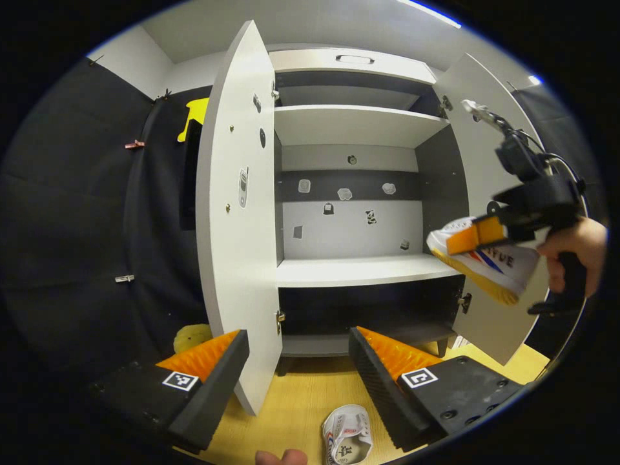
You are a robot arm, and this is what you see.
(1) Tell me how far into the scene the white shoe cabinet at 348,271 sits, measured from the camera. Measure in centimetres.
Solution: About 46.9 centimetres.
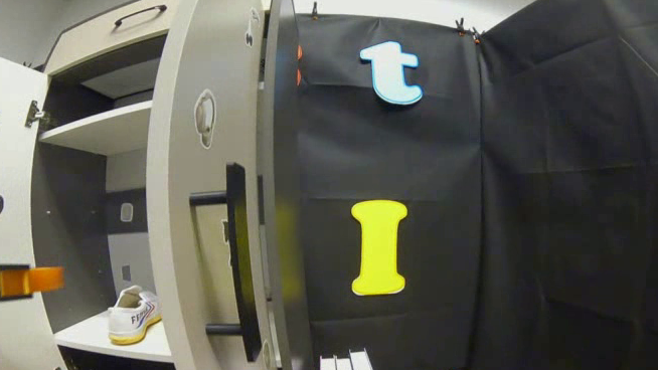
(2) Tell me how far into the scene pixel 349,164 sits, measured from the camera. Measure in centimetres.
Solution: About 93.7 centimetres.
